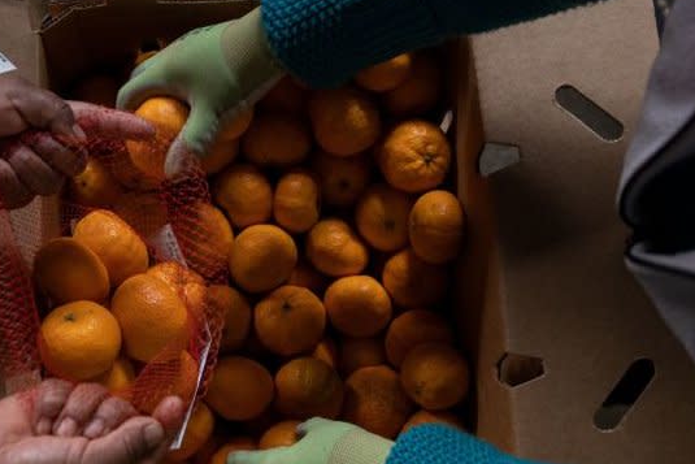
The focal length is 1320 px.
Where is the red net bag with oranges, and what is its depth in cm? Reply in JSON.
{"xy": [108, 274], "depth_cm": 100.9}
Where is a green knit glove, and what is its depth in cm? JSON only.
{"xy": [207, 81], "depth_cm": 103.2}
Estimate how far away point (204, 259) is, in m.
1.047
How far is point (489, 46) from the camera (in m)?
0.999
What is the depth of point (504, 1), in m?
0.923
